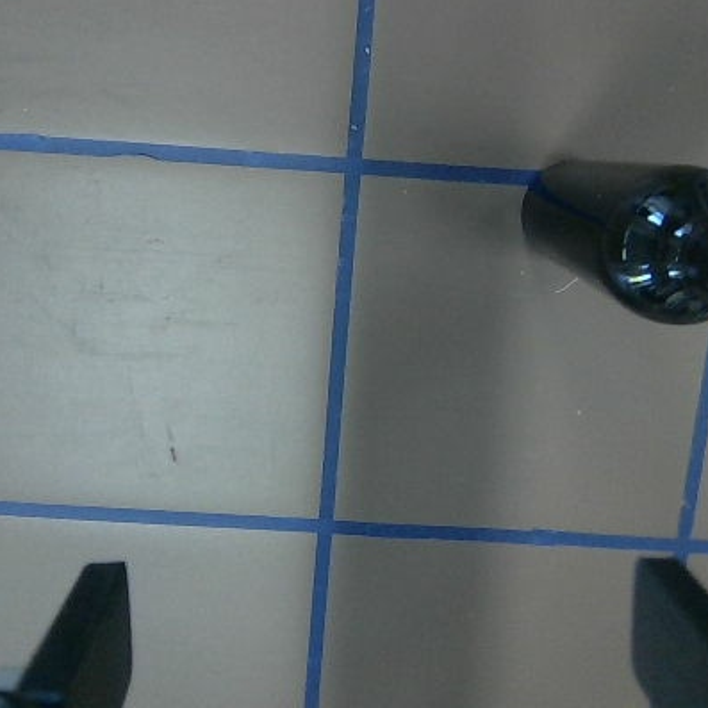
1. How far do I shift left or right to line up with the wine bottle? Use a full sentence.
With respect to the gripper tips, the lateral displacement of the wine bottle is 5.5 inches right.
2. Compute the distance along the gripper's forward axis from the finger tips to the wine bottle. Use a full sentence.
Counting only the direction the gripper points, the wine bottle is ahead of the jaw tips by 7.5 inches.
